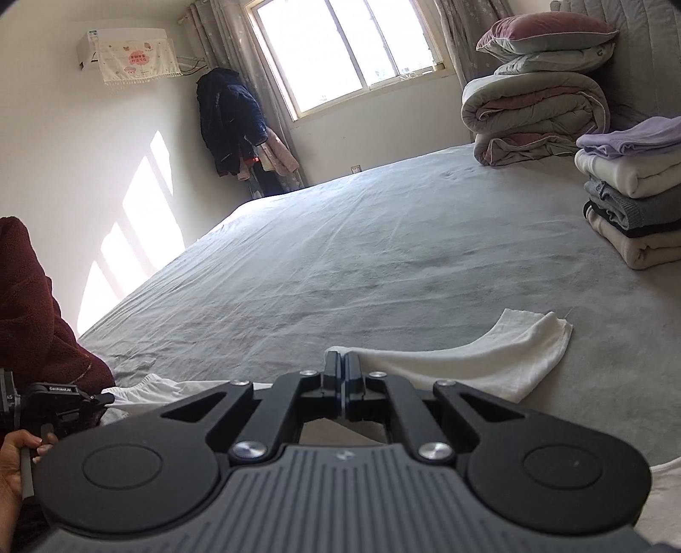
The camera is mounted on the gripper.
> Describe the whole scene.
A bedroom is seen from a camera above a black two-jawed gripper, with a large bed covered in a grey sheet. White cloth lies on the bed, with a stack of folded clothes at the right and folded bedding with pillows behind it. Sunlight comes through a window, dark clothes hang on the wall, and a hand holds another black device at the left.
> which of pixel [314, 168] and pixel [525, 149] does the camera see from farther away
pixel [314, 168]
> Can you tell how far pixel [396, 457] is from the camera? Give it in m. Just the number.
0.05
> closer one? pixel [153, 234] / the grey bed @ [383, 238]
grey bed @ [383, 238]
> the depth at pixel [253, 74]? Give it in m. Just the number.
2.27
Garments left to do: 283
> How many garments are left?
283 garments
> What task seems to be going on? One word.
Folding
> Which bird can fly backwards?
The hummingbird
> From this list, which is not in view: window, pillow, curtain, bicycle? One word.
Bicycle
